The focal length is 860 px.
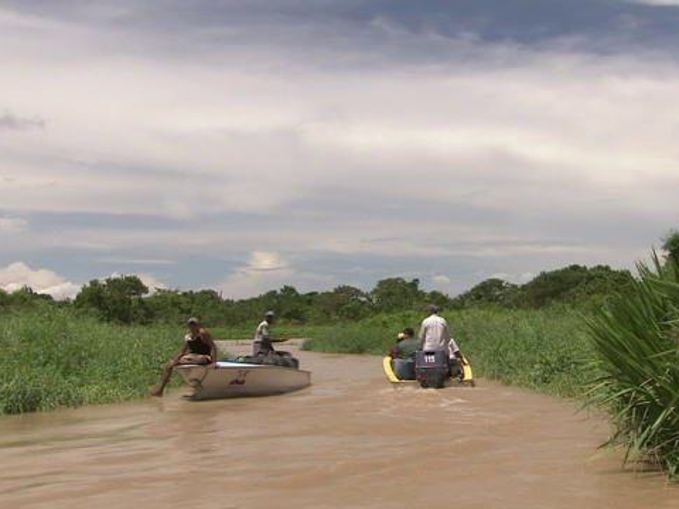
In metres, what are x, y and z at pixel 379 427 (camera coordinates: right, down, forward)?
(0.52, 2.21, 11.03)

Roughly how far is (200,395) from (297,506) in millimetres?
9676

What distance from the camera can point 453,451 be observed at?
8665 millimetres

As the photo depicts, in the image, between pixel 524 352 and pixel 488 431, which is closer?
pixel 488 431

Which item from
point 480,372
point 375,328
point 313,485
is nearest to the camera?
point 313,485

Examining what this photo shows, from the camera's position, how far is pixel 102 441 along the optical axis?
1053cm

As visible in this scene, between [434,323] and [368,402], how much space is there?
6.05ft

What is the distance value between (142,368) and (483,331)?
9.85 metres

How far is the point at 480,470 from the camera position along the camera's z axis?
747 cm

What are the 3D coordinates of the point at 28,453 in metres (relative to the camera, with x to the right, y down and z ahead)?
(-3.37, 2.16, 9.58)

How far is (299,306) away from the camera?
65.0m

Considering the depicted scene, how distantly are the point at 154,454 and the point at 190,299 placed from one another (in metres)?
46.9

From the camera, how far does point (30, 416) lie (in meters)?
13.4

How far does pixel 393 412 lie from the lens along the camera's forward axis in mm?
12788

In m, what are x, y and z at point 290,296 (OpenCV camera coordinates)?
(-3.88, 3.33, 69.27)

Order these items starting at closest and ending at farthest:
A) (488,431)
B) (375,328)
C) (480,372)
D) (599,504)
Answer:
(599,504)
(488,431)
(480,372)
(375,328)

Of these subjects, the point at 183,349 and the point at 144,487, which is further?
the point at 183,349

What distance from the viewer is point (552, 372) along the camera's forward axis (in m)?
16.1

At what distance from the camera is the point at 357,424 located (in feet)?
37.4

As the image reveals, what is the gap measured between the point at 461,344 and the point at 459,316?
11.5m

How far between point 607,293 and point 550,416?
371 cm

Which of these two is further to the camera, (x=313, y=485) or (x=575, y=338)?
(x=575, y=338)

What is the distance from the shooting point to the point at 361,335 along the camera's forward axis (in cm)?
3772
